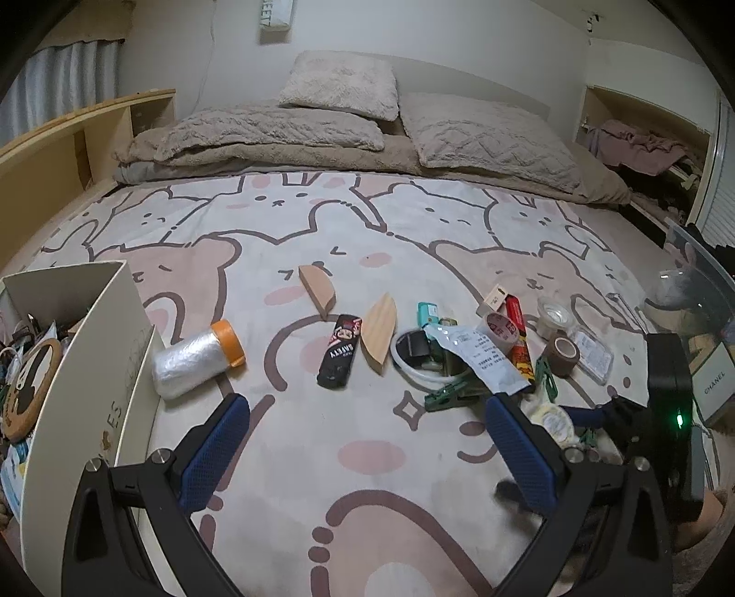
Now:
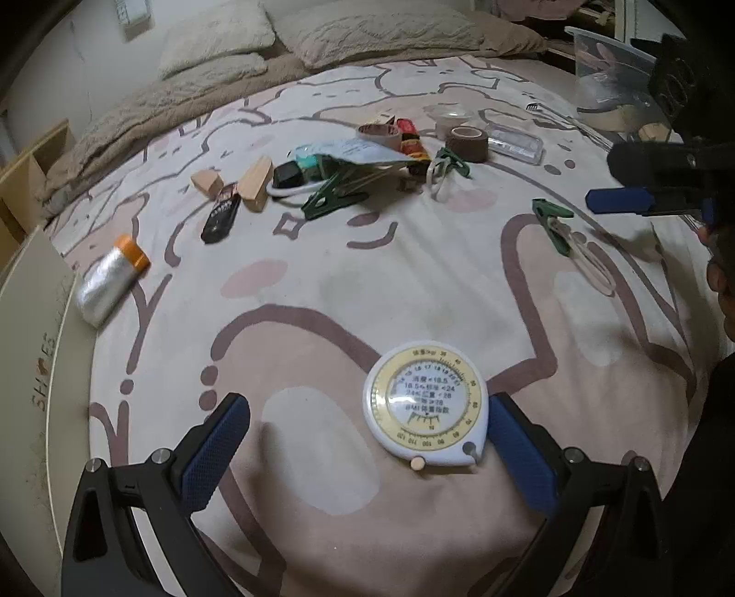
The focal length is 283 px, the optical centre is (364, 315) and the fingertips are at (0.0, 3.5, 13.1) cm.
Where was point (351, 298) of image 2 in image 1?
[453, 505]
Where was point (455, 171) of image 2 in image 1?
[545, 391]
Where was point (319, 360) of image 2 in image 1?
[422, 548]
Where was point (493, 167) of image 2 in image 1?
[572, 387]
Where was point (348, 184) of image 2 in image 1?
[469, 389]
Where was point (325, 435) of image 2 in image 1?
out of view
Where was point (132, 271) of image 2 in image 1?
[225, 367]
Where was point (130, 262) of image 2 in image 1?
[227, 358]
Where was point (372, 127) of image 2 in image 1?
[495, 319]
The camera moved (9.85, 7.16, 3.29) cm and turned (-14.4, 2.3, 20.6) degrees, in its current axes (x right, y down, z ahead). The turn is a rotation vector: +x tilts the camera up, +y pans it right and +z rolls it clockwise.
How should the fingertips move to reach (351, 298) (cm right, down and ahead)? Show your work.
In image 1: (453, 505)
Lens distortion: too large to triangulate
Estimated depth: about 15.5 cm
Right of the camera = (x - centre x) * depth / focal length = (351 - 364) * 15.5 / 283 = -0.7 cm
Down from the camera = (y - centre y) * depth / focal length = (298 - 315) * 15.5 / 283 = -0.9 cm
Offset = (right, down, depth) - fingertips = (-0.7, -0.9, 15.5) - (0.0, 3.5, 13.1) = (-0.7, -4.4, 2.4) cm
Between the fingers? no
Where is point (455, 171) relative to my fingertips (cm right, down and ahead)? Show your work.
In image 1: (545, 391)
Lens distortion: too large to triangulate
Estimated depth: about 21.3 cm
Right of the camera: about 7.8 cm
Down from the camera: about -12.4 cm
Offset = (right, down, depth) - fingertips = (7.8, -12.4, 21.3) - (0.0, 3.5, 13.1) = (7.8, -15.9, 8.2) cm
Between the fingers? no
